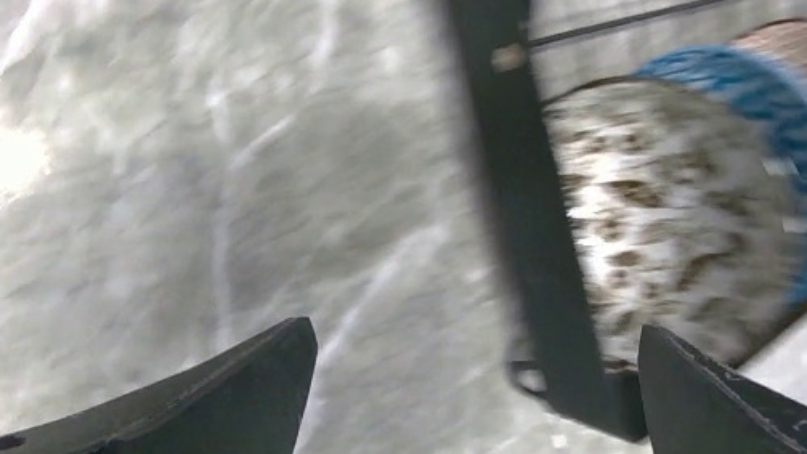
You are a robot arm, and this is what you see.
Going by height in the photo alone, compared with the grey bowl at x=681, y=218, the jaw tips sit lower.
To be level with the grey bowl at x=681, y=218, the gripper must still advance 10.7 centimetres.
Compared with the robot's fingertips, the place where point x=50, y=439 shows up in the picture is lower.
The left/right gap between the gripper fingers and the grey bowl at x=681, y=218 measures 8.3 centimetres right.
